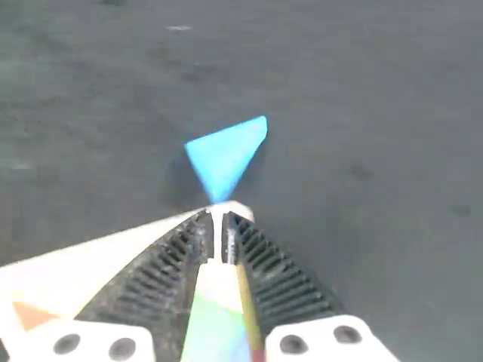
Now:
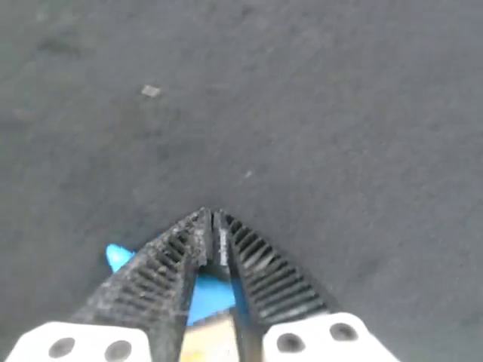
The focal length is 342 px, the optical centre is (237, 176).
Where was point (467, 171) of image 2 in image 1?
[441, 82]
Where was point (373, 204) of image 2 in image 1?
[356, 116]
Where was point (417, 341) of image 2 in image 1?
[410, 236]
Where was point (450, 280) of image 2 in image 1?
[436, 181]
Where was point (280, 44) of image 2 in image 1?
out of view
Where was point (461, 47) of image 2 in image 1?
out of view
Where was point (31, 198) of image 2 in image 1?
[86, 126]
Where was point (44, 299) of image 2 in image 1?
[104, 202]
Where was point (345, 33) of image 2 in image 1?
out of view
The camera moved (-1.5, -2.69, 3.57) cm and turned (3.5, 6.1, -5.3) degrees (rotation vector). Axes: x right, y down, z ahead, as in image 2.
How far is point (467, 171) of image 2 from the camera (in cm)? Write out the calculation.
Match in image 1: (441, 82)
Lens distortion: small
With the camera's turn undone = (441, 82) rotated by (-3.5, -6.1, 5.3) degrees = (398, 125)
Parallax in x = 398 - 467 = -69 px
Pixels from centre = 398 - 237 = 161 px
Depth = (focal length · move right - pixels from centre · move ahead) / parallax = (342 · (-1.5) - 161 · 3.57) / (-69) = (-513 - 574.77) / (-69) = -1087.77 / (-69) = 15.8 cm
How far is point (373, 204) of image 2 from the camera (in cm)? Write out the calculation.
Match in image 1: (356, 116)
Lens distortion: small
With the camera's turn undone = (356, 116) rotated by (-3.5, -6.1, 5.3) degrees = (320, 148)
Parallax in y = 148 - 204 = -56 px
Pixels from centre = 148 - 176 = -28 px
Depth = (focal length · move down - pixels from centre · move ahead) / parallax = (342 · (-2.69) - (-28) · 3.57) / (-56) = (-919.98 - (-99.96)) / (-56) = -820.02 / (-56) = 14.6 cm
